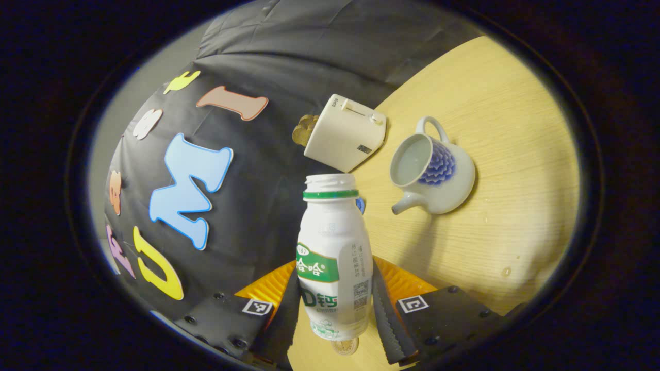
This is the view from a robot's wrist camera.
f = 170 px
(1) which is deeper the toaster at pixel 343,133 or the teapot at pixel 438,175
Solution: the toaster
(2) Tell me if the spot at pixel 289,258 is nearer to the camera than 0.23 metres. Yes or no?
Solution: no
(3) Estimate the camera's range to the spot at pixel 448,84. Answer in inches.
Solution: 8.3 inches
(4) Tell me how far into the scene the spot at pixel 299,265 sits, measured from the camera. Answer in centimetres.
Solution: 10.6 centimetres
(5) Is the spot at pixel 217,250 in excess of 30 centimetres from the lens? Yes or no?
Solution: yes
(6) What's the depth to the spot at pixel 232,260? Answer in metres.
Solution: 0.432 metres
